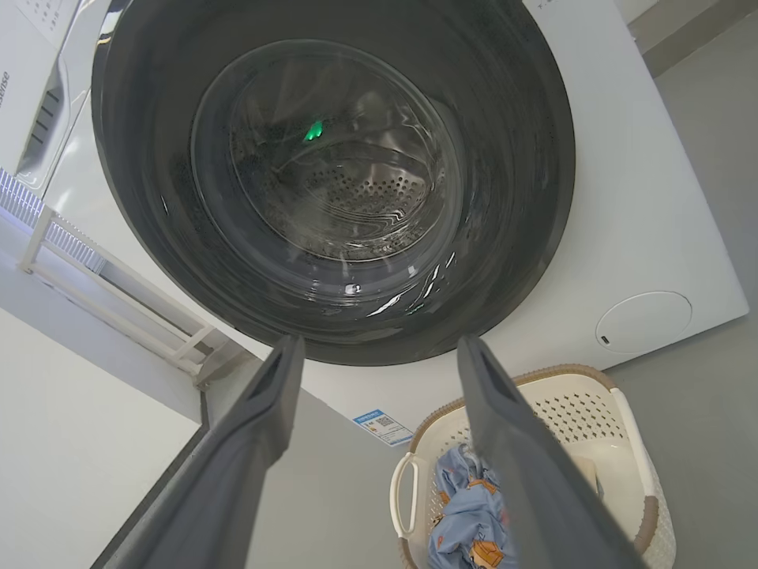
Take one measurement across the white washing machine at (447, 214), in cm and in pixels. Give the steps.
Physical span ≈ 71.5 cm
Endpoints: (61, 214), (710, 214)
Span in pixels = 710 - 61 = 649 px
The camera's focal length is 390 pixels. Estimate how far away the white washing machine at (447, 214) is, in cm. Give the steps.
Distance from the camera = focal length * physical span / span in pixels = 390 * 71.5 / 649 = 43.0 cm
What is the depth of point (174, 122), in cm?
37.3
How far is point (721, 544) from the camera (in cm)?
33.7
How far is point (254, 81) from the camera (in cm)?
35.3
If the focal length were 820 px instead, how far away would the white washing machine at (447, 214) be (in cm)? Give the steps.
Distance from the camera = focal length * physical span / span in pixels = 820 * 71.5 / 649 = 90.3 cm
